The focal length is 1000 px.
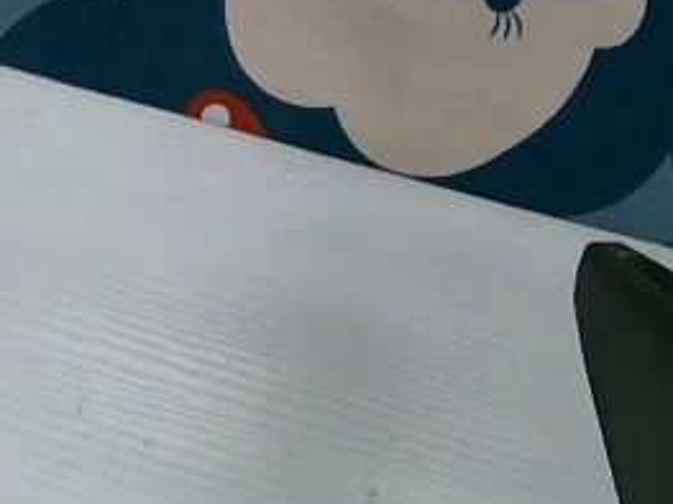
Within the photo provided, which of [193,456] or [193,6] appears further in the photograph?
[193,456]

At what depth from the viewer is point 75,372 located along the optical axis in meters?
0.328

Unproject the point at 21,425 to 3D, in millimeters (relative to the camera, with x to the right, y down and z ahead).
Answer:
(-103, 56, 331)

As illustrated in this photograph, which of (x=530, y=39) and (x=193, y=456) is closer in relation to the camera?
(x=530, y=39)

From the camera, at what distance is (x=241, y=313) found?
1.062 feet

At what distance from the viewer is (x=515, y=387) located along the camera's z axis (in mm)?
325

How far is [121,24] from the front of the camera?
312 millimetres

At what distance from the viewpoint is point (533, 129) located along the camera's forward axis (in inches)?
12.29

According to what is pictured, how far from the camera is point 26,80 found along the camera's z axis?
0.315m

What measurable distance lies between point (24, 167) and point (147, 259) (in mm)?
50

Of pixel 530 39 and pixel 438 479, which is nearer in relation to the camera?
pixel 530 39

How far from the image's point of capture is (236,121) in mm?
315

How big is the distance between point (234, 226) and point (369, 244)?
43mm

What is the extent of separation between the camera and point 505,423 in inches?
12.86

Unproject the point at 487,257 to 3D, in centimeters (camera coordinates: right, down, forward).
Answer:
(4.8, 0.1, 31.9)

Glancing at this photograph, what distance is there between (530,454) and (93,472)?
14.1cm

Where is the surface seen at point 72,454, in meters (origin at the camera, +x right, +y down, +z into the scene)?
(-0.086, 0.065, 0.332)

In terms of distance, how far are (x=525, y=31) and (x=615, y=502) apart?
152 mm

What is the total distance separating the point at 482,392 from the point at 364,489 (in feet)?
0.161

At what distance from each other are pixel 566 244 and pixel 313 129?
8.8 cm

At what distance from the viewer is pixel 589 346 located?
148 mm
